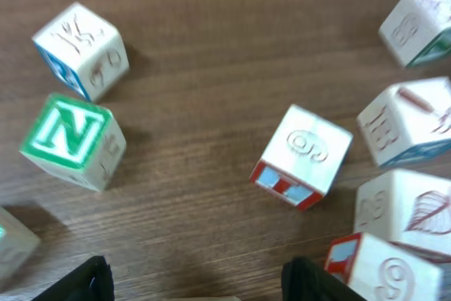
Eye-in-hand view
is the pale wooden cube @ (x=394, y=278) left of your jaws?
No.
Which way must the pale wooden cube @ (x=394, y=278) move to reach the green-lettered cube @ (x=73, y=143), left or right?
Left.
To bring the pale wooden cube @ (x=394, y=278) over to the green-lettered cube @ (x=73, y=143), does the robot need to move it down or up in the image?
Up.
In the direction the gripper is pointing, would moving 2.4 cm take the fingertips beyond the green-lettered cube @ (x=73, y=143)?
No.
